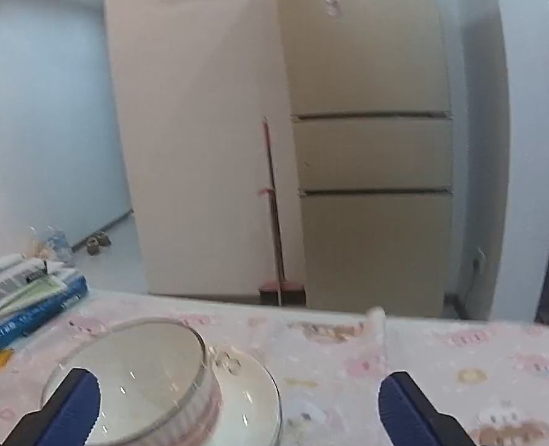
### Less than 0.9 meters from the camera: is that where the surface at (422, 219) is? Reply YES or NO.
NO

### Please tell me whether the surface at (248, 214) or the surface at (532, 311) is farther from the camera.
the surface at (248, 214)

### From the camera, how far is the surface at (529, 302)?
approx. 1.29 meters

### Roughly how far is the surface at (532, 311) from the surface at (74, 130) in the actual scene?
approx. 3.49 meters

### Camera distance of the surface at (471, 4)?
approx. 1.23 meters

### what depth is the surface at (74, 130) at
approx. 2.94 meters

